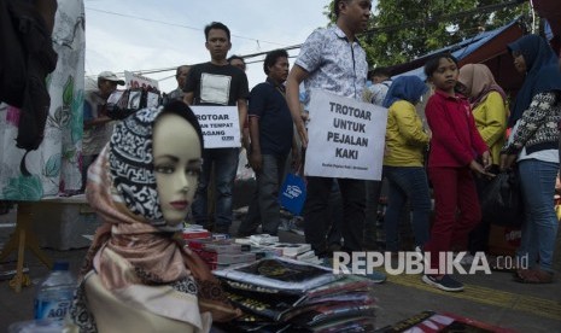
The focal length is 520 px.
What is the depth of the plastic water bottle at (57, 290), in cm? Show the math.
Opposite edges: (63, 261), (47, 319)
True size ≈ 21.5 cm
Apparent size = √((63 - 47)² + (319 - 261)²) = 60 px
Depth = focal length × true size / apparent size = 520 × 21.5 / 60 = 186.3 cm
